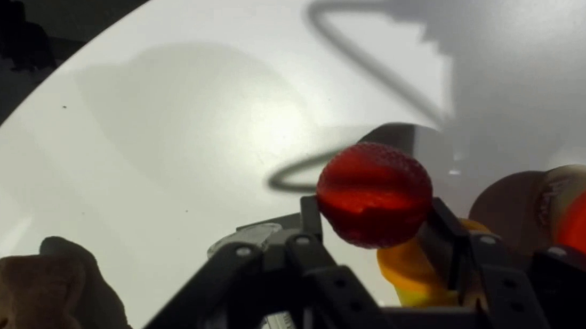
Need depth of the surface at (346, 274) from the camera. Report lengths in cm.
That's 10.0 cm.
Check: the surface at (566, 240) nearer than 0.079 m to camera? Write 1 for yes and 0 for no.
0
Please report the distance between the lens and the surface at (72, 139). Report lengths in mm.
Approximately 236 mm.
